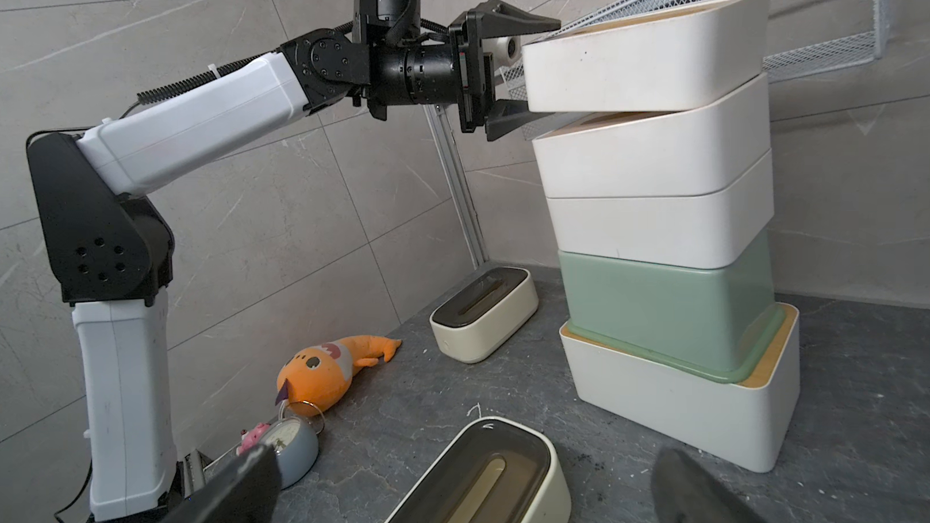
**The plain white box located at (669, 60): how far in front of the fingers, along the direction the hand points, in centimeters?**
To be level with the plain white box located at (669, 60), the gripper must still advance 23.3 centimeters.

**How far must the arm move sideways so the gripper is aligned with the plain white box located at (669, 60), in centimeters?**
To line the gripper up with the plain white box located at (669, 60), it needs to move 13.6 centimeters to the right.

